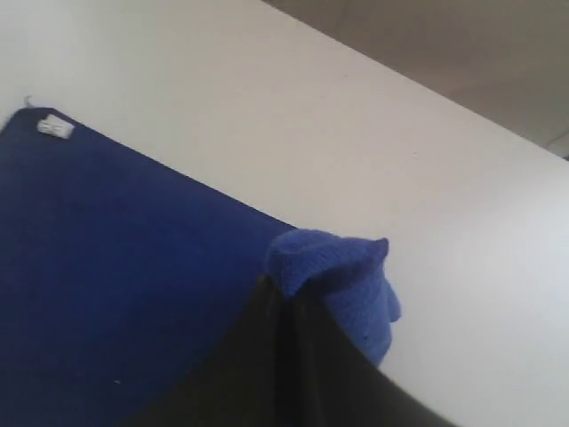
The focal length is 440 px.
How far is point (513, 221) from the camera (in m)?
0.491
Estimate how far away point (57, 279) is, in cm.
37.8
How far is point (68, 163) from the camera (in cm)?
41.3
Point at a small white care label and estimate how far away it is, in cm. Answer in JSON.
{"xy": [56, 126], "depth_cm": 42.2}
